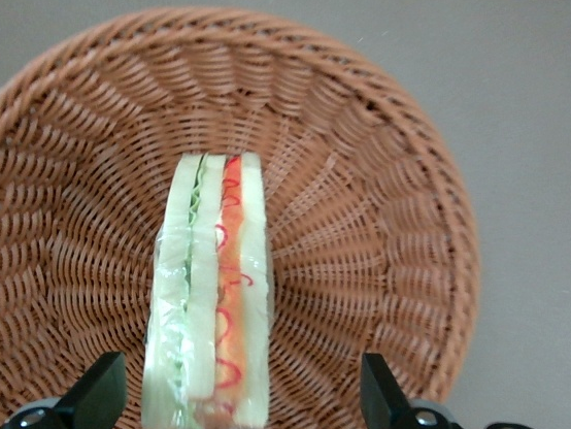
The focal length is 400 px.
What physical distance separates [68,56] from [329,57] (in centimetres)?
12.8

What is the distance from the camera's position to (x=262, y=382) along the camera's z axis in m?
0.15

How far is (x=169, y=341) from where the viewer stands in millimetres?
152

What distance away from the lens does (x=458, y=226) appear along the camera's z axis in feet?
0.72

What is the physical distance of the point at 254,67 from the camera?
0.22m

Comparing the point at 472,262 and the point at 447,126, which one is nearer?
the point at 472,262

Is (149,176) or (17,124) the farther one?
(149,176)

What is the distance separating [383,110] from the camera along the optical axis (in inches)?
8.26

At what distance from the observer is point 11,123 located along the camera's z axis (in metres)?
0.19

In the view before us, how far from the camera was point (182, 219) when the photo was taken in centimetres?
18.5

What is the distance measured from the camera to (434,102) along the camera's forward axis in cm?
26.5

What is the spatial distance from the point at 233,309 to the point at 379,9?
0.21m

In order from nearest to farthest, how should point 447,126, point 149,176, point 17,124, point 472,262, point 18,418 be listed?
point 18,418 < point 17,124 < point 472,262 < point 149,176 < point 447,126

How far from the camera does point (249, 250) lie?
0.596 ft

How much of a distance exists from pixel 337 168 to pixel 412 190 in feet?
0.16

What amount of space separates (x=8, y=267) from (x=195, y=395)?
15.6 cm

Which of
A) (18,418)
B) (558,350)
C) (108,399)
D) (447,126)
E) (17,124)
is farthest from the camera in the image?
(558,350)

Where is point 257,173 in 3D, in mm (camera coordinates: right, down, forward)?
(-15, -21, 213)

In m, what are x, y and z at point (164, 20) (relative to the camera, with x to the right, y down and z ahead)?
(-0.059, -0.094, 0.196)

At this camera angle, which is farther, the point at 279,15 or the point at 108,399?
the point at 279,15

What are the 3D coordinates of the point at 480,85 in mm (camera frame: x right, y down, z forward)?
(127, -84, 265)

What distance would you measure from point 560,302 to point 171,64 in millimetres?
302

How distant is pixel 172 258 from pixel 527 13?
0.871 feet
